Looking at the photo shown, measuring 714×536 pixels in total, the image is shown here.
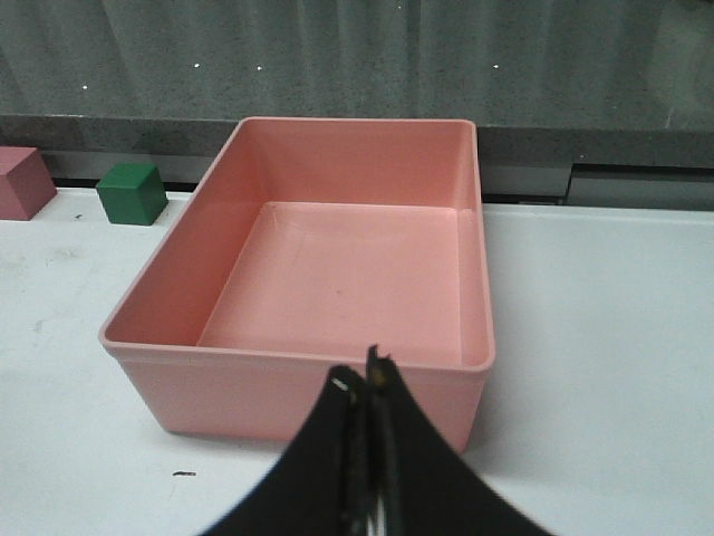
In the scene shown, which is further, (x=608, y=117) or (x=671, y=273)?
(x=608, y=117)

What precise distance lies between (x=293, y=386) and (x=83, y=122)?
1.462 ft

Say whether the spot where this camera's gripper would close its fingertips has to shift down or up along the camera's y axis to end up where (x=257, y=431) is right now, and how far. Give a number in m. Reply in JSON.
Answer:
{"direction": "down", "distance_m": 0.090}

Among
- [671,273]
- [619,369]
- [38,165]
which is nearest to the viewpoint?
[619,369]

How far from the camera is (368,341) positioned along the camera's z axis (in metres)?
0.459

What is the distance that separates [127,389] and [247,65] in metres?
0.452

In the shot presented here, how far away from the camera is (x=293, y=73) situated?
693 millimetres

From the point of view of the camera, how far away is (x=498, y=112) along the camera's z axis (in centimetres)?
57.9

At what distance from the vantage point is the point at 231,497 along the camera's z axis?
363 millimetres

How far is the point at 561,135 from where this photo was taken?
54.9 cm

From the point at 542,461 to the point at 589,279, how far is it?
0.661 feet

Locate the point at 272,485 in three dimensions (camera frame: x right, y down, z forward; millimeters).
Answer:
(-11, 30, 72)

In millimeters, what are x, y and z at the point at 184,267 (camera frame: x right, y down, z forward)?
(-135, 10, 440)

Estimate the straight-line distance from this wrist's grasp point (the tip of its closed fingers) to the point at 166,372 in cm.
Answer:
26.2

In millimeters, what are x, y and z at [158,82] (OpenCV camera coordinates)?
(-240, -213, 683)

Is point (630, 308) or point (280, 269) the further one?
point (280, 269)

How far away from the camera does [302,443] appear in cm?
8.3

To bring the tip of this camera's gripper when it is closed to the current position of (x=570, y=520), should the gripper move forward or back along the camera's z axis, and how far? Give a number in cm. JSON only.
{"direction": "forward", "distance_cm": 22.5}

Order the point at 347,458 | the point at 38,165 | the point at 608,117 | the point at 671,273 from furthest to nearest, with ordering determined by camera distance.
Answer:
the point at 38,165 → the point at 608,117 → the point at 671,273 → the point at 347,458

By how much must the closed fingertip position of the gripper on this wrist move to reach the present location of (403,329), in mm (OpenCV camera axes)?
(39, 32, 351)

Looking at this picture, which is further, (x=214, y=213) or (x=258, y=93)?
(x=258, y=93)

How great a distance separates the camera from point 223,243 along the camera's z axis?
517mm

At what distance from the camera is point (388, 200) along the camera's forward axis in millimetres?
609

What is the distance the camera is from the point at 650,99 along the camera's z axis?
0.584 meters

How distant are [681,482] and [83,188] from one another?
0.669m

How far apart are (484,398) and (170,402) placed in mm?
226

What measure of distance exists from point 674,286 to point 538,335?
145 millimetres
